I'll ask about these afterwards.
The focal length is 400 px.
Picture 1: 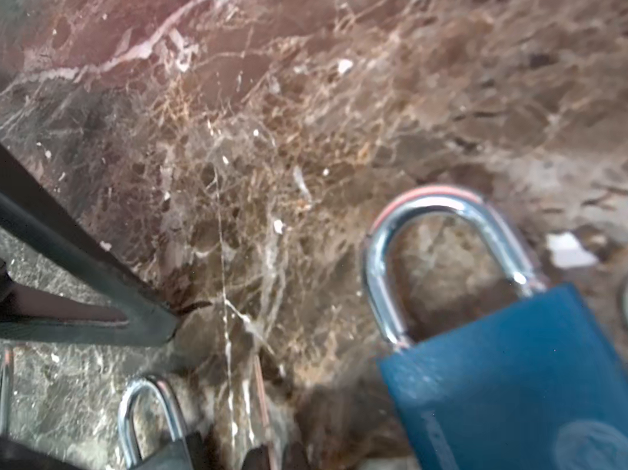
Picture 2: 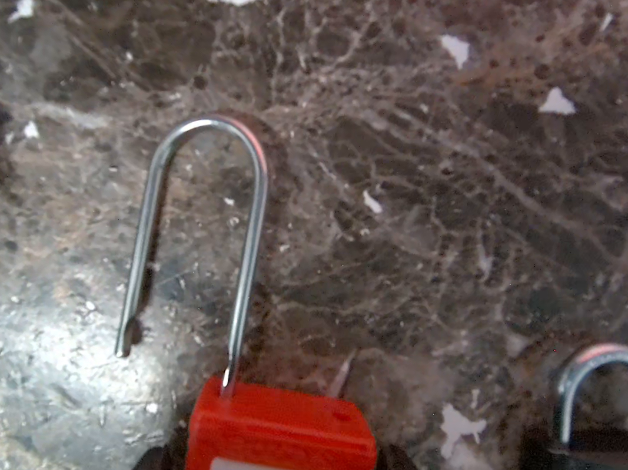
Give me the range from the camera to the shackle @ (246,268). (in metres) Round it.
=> 0.10 meters
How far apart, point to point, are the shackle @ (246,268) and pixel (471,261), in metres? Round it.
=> 0.06 meters
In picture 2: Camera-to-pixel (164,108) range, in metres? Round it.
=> 0.09 meters
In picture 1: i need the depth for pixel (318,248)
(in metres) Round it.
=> 0.11 meters
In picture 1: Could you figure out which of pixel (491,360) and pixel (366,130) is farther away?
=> pixel (366,130)
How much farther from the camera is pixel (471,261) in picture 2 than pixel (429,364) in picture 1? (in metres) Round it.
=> 0.03 meters
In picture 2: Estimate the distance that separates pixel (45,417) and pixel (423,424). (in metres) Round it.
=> 0.10 meters
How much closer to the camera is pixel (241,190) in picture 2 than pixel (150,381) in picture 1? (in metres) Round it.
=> 0.02 meters
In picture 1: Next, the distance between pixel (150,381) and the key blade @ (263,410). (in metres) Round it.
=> 0.04 meters
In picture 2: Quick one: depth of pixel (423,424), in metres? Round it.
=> 0.10 meters
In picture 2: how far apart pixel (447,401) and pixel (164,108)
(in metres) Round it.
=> 0.10 meters
